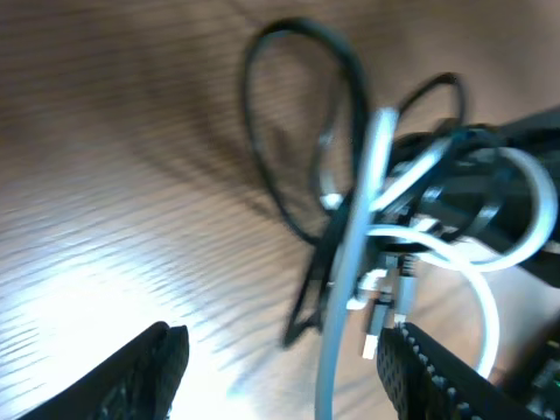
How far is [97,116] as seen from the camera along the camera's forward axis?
155 mm

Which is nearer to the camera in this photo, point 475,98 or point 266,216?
point 266,216

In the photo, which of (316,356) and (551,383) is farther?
(551,383)

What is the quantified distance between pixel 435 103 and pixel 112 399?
27.7 cm

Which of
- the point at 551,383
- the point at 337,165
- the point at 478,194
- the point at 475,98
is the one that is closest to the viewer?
the point at 478,194

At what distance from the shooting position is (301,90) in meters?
0.209

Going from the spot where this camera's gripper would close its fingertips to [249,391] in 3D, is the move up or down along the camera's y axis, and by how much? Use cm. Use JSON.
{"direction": "down", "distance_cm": 6.7}

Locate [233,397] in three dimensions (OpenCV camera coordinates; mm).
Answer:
(-25, 102, 205)

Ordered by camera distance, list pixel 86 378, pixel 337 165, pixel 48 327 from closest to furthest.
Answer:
pixel 86 378 → pixel 48 327 → pixel 337 165

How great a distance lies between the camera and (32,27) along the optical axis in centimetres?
14.0

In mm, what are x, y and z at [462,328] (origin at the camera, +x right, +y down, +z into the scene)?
(159, 103, 326)

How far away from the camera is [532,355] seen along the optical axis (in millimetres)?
401

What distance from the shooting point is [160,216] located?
173 millimetres

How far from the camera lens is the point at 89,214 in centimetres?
15.7

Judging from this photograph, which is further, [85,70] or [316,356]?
[316,356]

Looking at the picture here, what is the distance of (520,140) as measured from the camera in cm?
13.1

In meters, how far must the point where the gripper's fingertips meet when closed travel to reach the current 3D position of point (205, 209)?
0.103

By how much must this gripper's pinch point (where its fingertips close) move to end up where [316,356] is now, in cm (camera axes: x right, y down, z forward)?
(2.3, 5.7, 14.0)

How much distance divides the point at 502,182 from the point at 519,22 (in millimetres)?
287

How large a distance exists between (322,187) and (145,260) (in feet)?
0.342

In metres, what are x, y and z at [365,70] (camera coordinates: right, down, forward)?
(0.053, -0.086, 0.233)

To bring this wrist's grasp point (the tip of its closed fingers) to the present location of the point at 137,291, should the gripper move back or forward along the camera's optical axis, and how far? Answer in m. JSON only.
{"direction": "forward", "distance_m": 0.076}

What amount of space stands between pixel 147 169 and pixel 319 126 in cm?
10.0

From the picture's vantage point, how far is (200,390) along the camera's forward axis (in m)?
0.193

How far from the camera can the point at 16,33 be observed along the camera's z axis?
0.453 feet

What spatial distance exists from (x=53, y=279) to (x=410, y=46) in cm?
24.7
